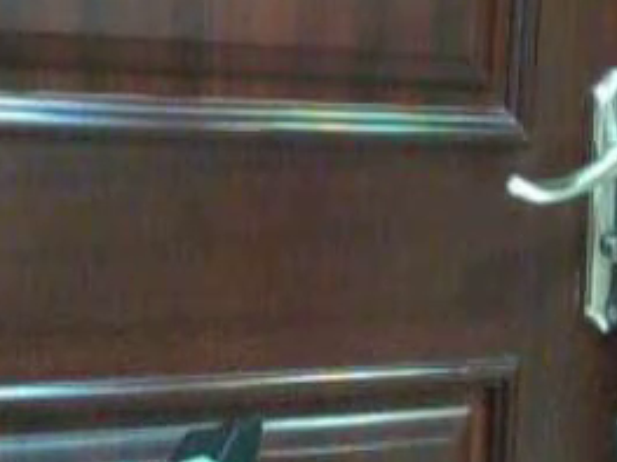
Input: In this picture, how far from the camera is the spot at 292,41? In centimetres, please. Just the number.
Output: 49.2
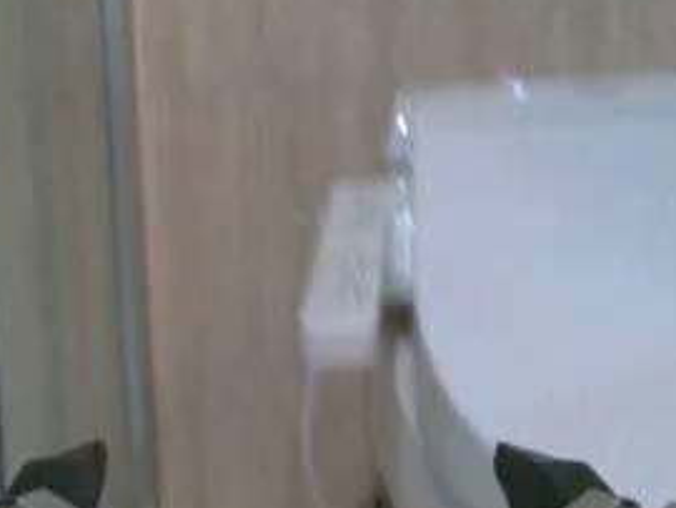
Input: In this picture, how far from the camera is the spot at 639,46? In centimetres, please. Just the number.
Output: 101.2
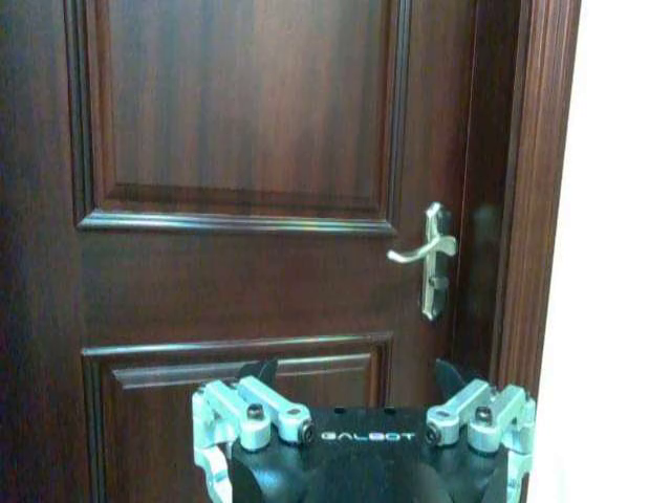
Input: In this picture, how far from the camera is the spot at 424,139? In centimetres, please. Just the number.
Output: 52.9
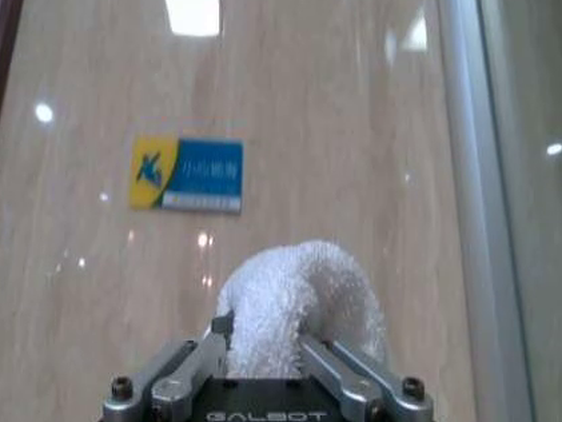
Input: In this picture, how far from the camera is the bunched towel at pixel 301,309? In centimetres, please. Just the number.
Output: 17.1
